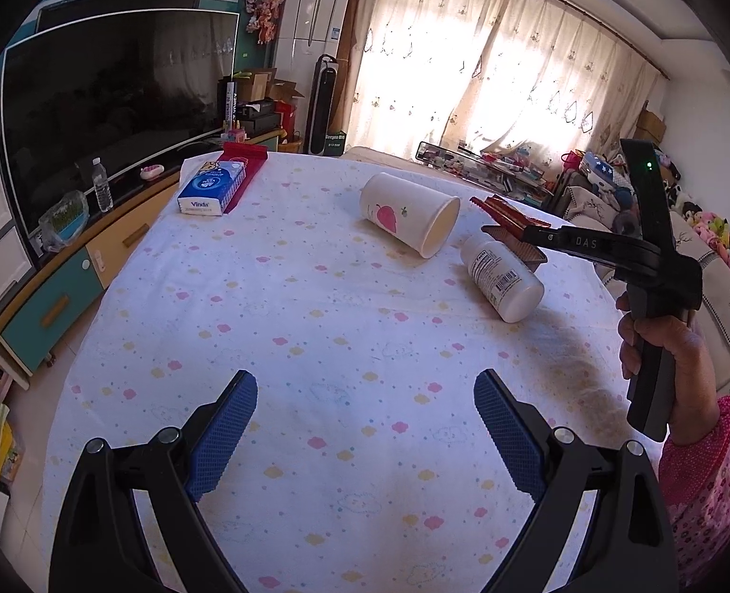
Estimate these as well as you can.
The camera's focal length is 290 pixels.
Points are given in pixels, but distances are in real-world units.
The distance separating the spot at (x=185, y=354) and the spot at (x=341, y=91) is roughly 108.3 inches.
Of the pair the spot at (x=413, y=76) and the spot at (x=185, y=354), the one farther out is the spot at (x=413, y=76).
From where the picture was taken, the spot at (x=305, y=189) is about 13.2 inches away.
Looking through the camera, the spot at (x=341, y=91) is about 85.0 inches away.
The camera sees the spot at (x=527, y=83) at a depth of 70.5 inches.
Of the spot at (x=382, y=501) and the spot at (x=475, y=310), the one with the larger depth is the spot at (x=475, y=310).
